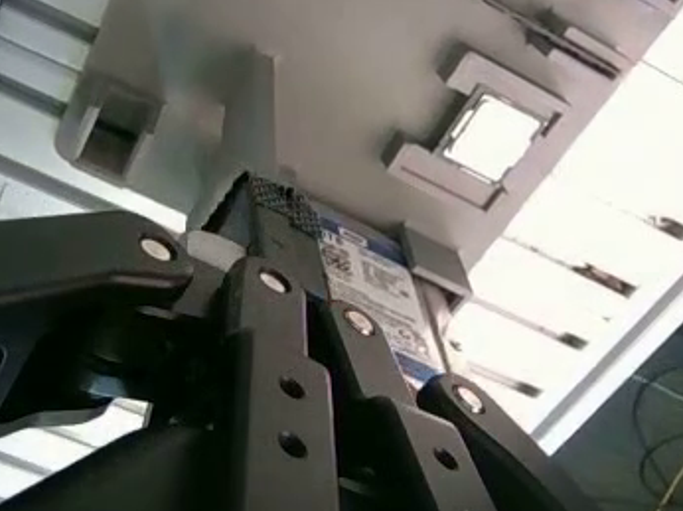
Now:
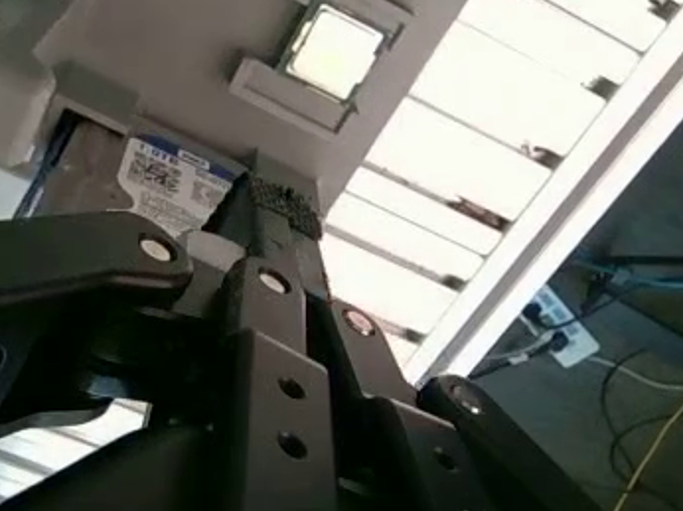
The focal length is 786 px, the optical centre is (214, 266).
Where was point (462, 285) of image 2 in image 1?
[582, 344]
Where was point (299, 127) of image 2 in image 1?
[449, 204]
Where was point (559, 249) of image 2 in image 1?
[678, 313]
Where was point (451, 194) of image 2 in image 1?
[578, 260]
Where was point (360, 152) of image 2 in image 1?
[501, 226]
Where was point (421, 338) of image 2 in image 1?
[536, 392]
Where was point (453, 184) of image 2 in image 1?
[581, 252]
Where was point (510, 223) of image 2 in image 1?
[633, 289]
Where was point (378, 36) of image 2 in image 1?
[534, 124]
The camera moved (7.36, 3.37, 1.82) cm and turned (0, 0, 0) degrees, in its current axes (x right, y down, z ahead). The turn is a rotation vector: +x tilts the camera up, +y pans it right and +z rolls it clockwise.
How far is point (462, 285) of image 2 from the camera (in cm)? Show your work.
Same point in image 1: (582, 344)
Lens distortion: small
With the camera's turn undone = (582, 344) rotated by (0, 0, 0) degrees = (582, 344)
Parallax in x = 582 - 462 = 120 px
Pixels from centre = 582 - 214 = 368 px
Depth = (focal length × move right - pixels from centre × move ahead) / parallax = (786 × 7.36 - 368 × 1.82) / 120 = (5784.96 - 669.76) / 120 = 5115.2 / 120 = 42.6 cm
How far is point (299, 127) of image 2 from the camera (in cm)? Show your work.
Same point in image 1: (449, 204)
Lens distortion: small
With the camera's turn undone = (449, 204) rotated by (0, 0, 0) degrees = (449, 204)
Parallax in x = 449 - 299 = 150 px
Pixels from centre = 449 - 214 = 235 px
Depth = (focal length × move right - pixels from centre × move ahead) / parallax = (786 × 7.36 - 235 × 1.82) / 150 = (5784.96 - 427.7) / 150 = 5357.26 / 150 = 35.7 cm
